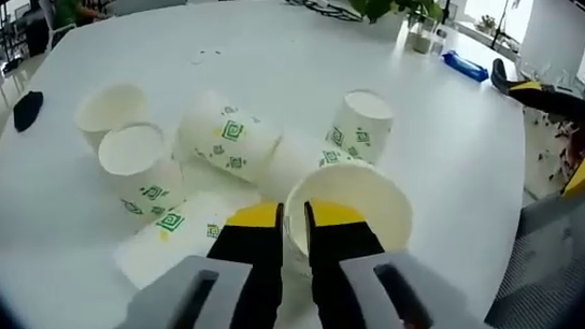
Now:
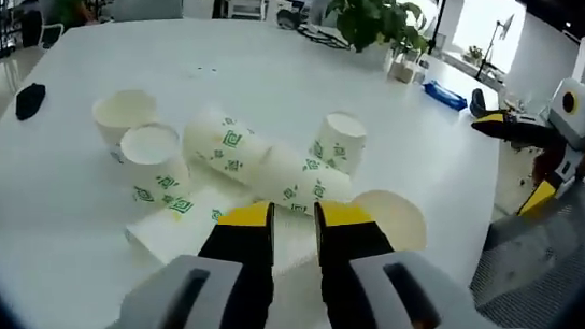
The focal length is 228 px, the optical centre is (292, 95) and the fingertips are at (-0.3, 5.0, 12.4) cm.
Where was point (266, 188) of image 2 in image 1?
[274, 186]
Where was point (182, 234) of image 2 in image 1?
[169, 257]
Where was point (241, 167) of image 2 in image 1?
[245, 164]
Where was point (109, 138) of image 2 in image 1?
[94, 143]
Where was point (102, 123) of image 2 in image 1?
[84, 128]
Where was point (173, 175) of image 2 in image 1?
[160, 184]
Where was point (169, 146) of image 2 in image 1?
[154, 149]
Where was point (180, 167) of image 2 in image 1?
[169, 172]
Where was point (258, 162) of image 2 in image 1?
[265, 156]
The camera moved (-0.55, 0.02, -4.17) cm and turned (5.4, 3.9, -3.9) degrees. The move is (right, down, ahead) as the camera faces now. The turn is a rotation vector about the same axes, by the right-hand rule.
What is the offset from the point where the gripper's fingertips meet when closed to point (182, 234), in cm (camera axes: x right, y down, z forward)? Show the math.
Same point in image 1: (169, 257)
Lens distortion: too large to triangulate
Depth by eye ≈ 11.6 cm
Right of the camera ≈ -7.2 cm
Down from the camera ≈ 9.1 cm
Offset = (right, down, depth) − fingertips = (-7.2, 9.1, 11.6) − (-0.3, 5.0, 12.4) = (-6.9, 4.1, -0.8) cm
Between the fingers? no
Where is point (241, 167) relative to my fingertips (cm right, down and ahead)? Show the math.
Same point in image 1: (245, 164)
Lens distortion: small
Corrected for the turn = (245, 164) rotated by (-5.4, -3.9, 3.9) degrees = (221, 186)
Parallax in x = 221 − 241 = -20 px
Pixels from centre = 221 − 292 = -71 px
Depth = (focal length × move right − pixels from centre × move ahead) ÷ parallax = (228 × (-0.55) − (-71) × (-4.17)) ÷ (-20) = (-125.4 − 296.07) ÷ (-20) = -421.47 ÷ (-20) = 21.1 cm
Right of the camera ≈ -5.0 cm
Down from the camera ≈ 7.0 cm
Offset = (right, down, depth) − fingertips = (-5.0, 7.0, 21.1) − (-0.3, 5.0, 12.4) = (-4.7, 2.0, 8.7) cm
Between the fingers? no
